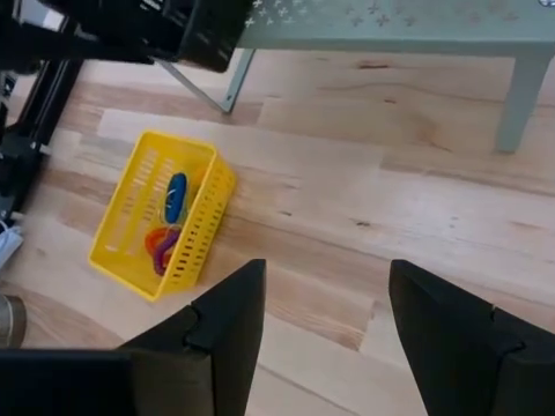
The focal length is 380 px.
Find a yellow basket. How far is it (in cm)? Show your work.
Pixel: (168, 155)
Opposite edges: (114, 195), (213, 236)
Size in the image = √((213 - 114)² + (236 - 195)²) = 107 px
Actual size ≈ 11.7 cm
Depth = focal length × actual size / size in the image = 380 × 11.7 / 107 = 41.6 cm
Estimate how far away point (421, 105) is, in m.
0.338
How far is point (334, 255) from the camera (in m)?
0.335
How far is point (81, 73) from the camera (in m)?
0.599
